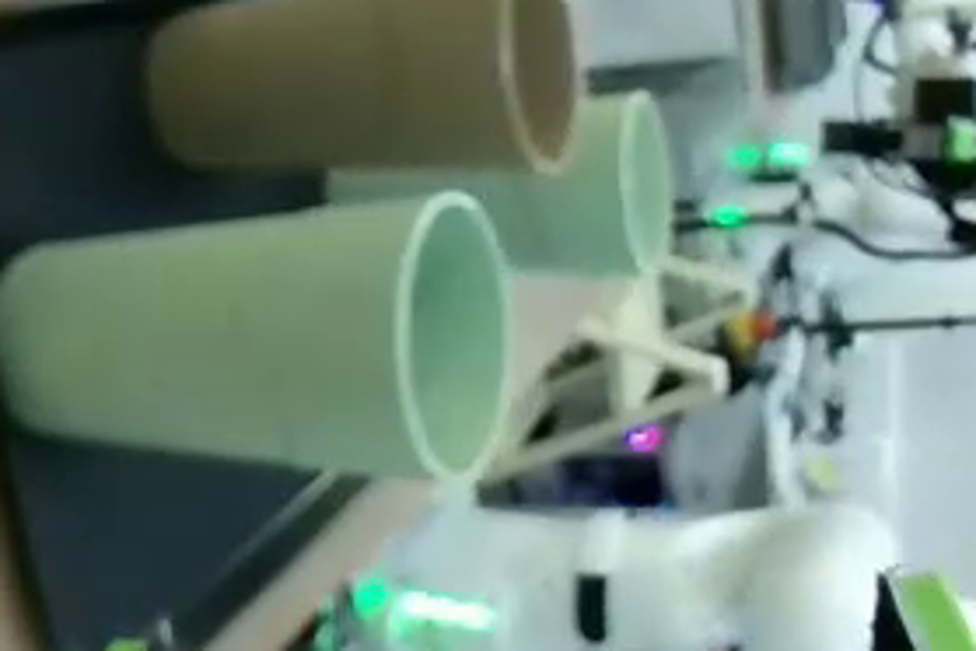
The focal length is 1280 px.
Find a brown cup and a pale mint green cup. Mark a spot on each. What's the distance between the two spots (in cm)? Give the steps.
Brown cup: pixel (421, 64), depth ~ 43.6 cm
Pale mint green cup: pixel (330, 337), depth ~ 34.7 cm
Difference across the image ~ 8.5 cm
Depth difference = 43.6 - 34.7 = 8.9 cm
Straight-line distance = sqrt(difference across the image**2 + depth difference**2) = sqrt(8.5**2 + 8.9**2) = 12.3 cm
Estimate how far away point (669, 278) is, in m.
2.232
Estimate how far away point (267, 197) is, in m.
0.584
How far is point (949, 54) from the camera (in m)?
0.899
